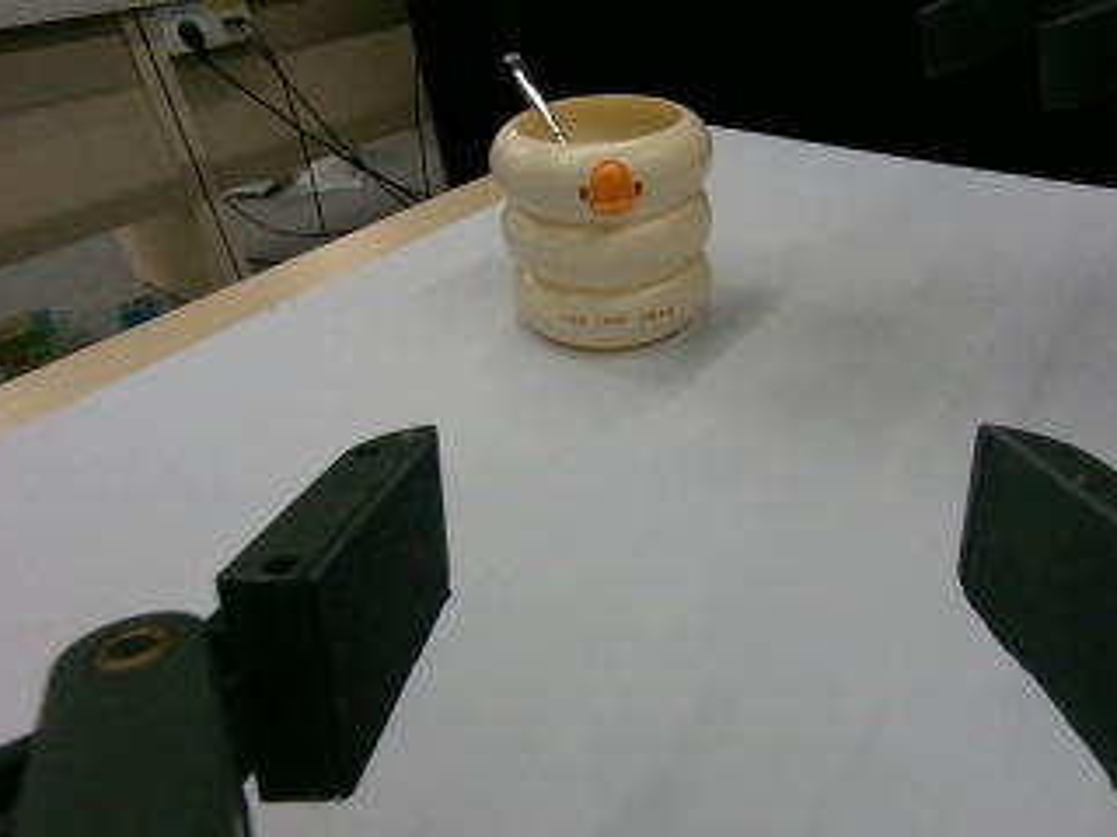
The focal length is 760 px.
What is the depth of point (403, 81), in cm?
158.5
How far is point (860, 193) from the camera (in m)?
0.53
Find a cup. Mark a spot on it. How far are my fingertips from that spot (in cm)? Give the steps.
Where the fingertips would meet: at (710, 469), depth ~ 11.4 cm
Cup: at (605, 210), depth ~ 31.8 cm
Ahead = object depth - fingertip depth = 31.8 - 11.4 = 20.4 cm
Right of the fingertips ~ -2.6 cm
Down from the fingertips ~ -9.5 cm
Total distance = sqrt(ahead**2 + right**2 + down**2) = sqrt(20.4**2 + (-2.6)**2 + (-9.5)**2) = 22.7 cm
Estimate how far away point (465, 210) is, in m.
0.58
